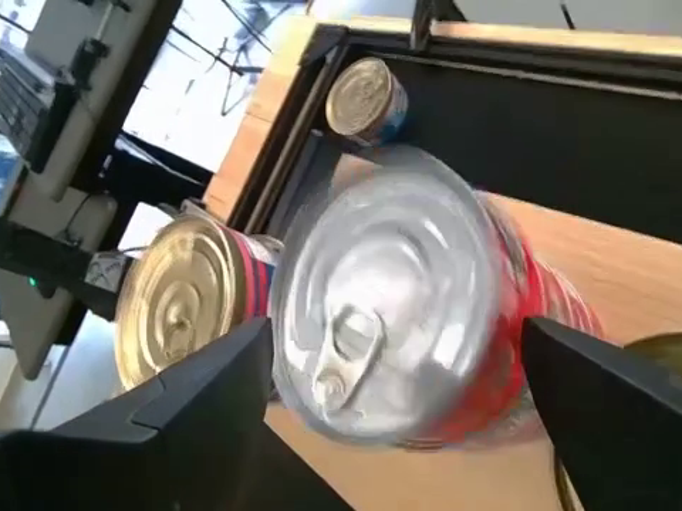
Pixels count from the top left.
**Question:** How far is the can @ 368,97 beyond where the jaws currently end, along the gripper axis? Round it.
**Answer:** Around 42 centimeters to go.

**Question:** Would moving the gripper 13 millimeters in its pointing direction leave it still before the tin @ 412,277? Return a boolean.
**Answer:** True

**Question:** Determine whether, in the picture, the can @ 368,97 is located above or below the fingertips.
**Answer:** In the picture, the can @ 368,97 is above the fingertips.

